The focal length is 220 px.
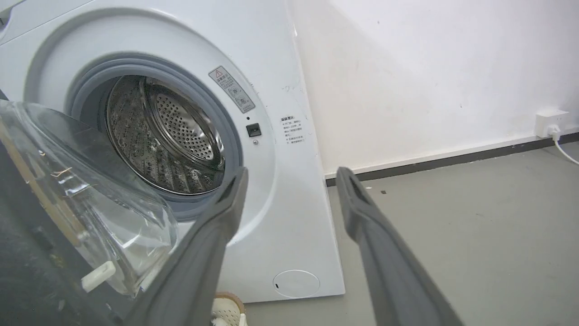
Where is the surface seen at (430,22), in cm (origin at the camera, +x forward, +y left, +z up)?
(71.3, -47.2, 45.7)

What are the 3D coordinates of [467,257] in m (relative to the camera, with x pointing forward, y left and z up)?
(0.575, -0.480, -0.257)

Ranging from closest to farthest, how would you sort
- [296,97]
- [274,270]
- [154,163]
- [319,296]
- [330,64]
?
1. [296,97]
2. [274,270]
3. [319,296]
4. [154,163]
5. [330,64]

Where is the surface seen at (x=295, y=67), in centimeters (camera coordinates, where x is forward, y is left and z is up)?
(31.9, -1.1, 13.4)

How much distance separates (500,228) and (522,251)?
0.088m

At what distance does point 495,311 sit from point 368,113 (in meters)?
0.671

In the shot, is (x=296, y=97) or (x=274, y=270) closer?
(x=296, y=97)

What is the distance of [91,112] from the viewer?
0.414m

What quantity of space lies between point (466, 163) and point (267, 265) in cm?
92.7

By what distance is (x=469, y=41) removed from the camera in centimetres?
72.4

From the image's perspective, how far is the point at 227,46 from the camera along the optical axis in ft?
1.034

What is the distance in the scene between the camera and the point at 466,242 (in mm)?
617

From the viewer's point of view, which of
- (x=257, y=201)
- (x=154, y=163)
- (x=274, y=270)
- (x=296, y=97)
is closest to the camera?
(x=296, y=97)

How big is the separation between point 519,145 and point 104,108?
54.54 inches

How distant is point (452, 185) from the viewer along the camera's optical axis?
2.721 feet

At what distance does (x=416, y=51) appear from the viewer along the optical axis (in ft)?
2.473

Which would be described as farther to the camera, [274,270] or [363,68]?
[363,68]

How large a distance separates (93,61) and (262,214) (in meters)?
0.397

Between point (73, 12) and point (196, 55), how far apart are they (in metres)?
0.190

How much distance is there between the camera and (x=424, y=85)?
0.801 meters

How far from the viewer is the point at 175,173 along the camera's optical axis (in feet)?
2.498

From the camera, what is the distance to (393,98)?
82.9 centimetres

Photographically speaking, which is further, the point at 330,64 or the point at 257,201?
the point at 330,64
